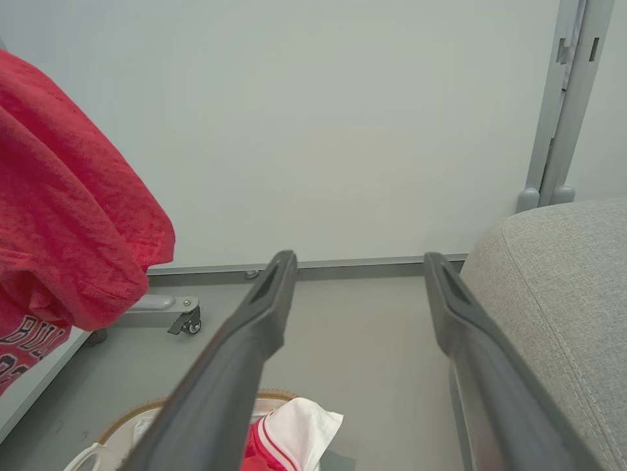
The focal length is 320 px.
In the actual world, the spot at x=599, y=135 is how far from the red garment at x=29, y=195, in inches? 30.1 in or so.
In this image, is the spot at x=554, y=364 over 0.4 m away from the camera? no
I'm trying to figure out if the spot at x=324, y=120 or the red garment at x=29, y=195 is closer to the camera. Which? The red garment at x=29, y=195, by the look of it.
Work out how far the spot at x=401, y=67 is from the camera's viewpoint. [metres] Somewhere near 0.520 m.
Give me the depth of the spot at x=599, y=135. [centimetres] The depth is 51.7 cm.
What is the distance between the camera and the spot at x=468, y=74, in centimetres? Maybe 50.8 cm.
